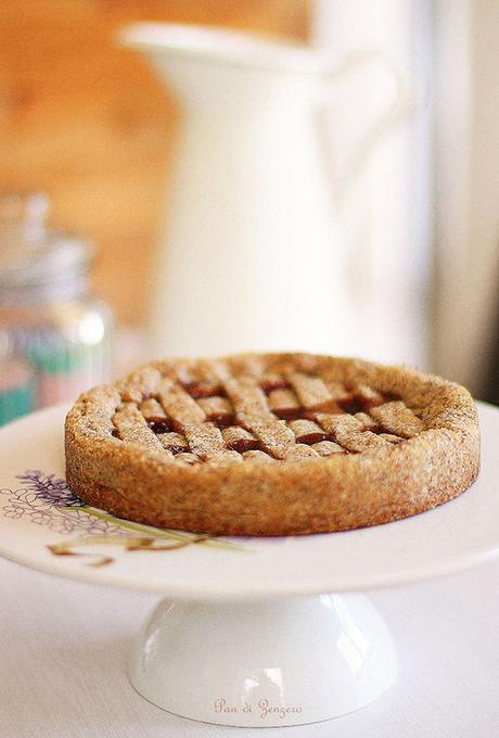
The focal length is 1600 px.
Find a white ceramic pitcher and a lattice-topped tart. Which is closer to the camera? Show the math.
White ceramic pitcher: pixel (248, 196), depth ≈ 134.9 cm
Lattice-topped tart: pixel (270, 445), depth ≈ 82.2 cm
Comparison: 82.2 < 134.9
Closer to the camera: lattice-topped tart
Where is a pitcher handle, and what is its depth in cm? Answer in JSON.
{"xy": [387, 116], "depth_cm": 130.5}
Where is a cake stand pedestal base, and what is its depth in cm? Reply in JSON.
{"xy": [264, 659], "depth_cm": 81.9}
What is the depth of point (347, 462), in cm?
77.0
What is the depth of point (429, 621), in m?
0.91
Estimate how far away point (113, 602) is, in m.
0.94
